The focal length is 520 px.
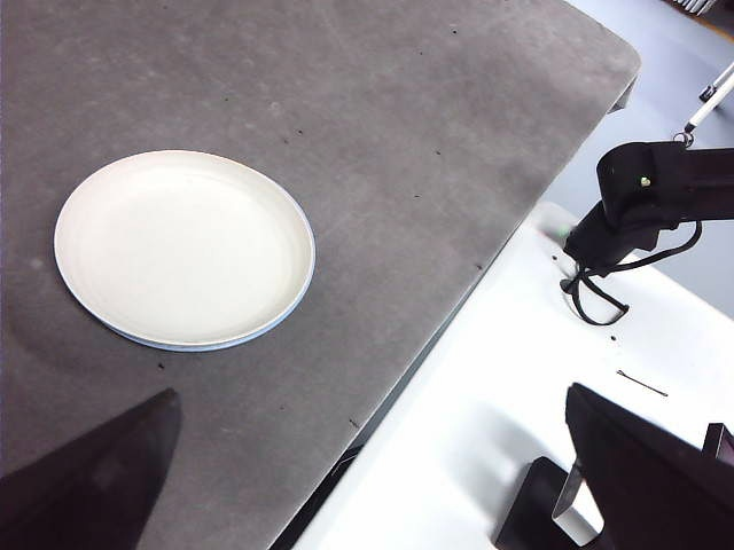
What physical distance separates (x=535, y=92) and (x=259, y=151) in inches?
16.70

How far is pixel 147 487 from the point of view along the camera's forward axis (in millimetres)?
107

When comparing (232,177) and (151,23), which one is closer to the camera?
(232,177)

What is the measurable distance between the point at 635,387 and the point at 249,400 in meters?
0.371

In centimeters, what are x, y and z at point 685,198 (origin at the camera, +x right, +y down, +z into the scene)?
(27.4, -6.8, 46.4)

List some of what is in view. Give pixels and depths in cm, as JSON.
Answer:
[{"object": "white plate", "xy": [185, 245], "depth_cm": 46.7}]

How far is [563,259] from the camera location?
58.2cm

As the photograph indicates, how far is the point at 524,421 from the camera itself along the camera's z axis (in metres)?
0.468

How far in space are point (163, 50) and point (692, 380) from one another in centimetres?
67.4

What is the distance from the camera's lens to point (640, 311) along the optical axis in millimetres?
570

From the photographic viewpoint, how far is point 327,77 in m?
0.646

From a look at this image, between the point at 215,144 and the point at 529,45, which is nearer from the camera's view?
the point at 215,144

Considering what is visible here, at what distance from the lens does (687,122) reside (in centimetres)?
220.3

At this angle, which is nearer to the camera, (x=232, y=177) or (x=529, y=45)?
(x=232, y=177)

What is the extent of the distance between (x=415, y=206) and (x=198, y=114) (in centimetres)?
25.2

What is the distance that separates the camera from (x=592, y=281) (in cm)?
56.9

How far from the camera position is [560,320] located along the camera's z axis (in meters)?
0.536

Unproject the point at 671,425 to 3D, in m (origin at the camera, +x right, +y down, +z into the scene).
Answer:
(0.284, 0.144, 0.503)
